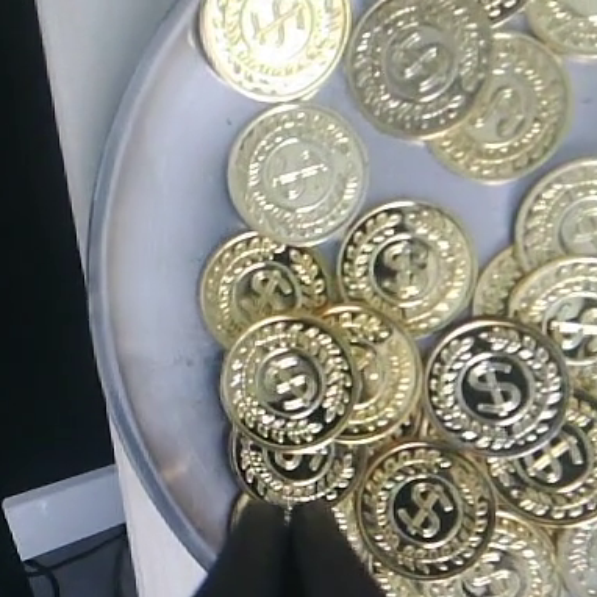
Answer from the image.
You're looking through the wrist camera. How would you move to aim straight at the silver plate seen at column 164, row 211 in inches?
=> Left 1.1 in, then up 1.5 in
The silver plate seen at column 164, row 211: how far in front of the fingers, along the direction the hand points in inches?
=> Roughly 3.4 in
